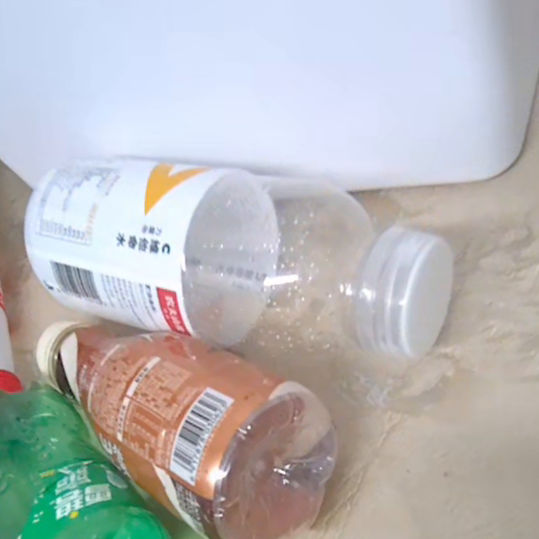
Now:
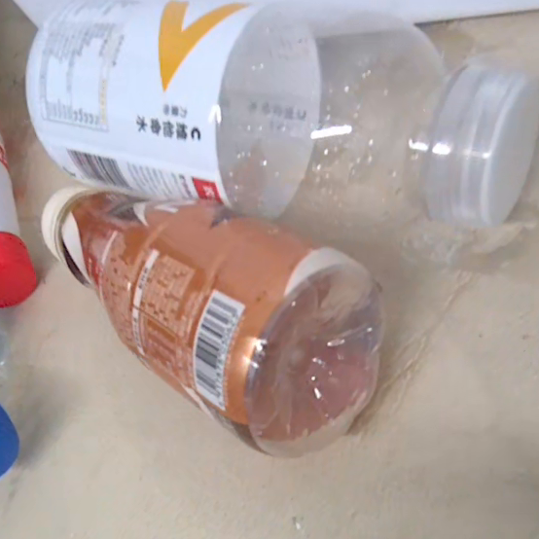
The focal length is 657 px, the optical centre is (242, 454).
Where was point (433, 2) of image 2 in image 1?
[363, 173]
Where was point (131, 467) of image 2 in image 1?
out of view
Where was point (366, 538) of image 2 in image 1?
out of view
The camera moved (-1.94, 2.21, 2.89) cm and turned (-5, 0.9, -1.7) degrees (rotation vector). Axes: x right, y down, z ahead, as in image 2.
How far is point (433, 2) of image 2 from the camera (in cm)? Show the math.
In image 1: (363, 173)
Lens distortion: small, but non-square pixels can throw off triangulation
Depth ≈ 24.1 cm
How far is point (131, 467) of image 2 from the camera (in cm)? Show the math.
In image 1: out of view, so can't triangulate
Depth ≈ 25.9 cm
